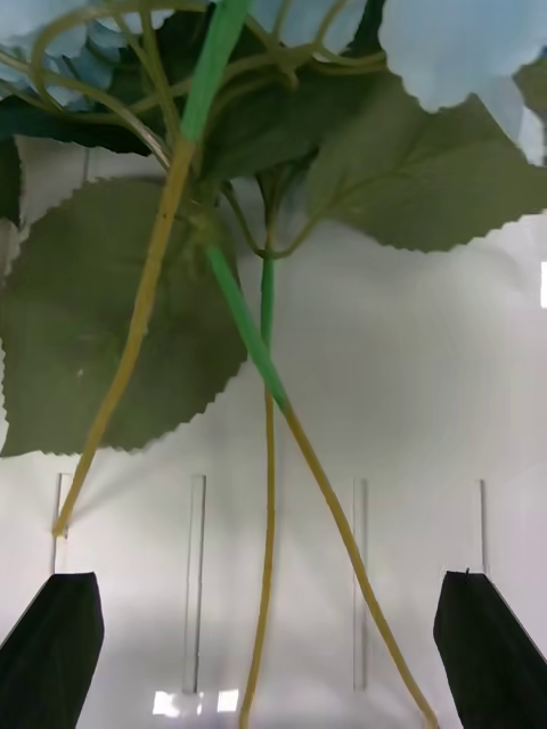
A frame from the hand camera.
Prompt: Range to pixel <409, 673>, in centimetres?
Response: 16.1 cm.

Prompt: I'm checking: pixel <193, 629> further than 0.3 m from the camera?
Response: Nope.

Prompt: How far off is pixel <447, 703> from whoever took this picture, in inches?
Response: 6.3 in.

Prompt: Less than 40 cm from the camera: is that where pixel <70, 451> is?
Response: Yep.

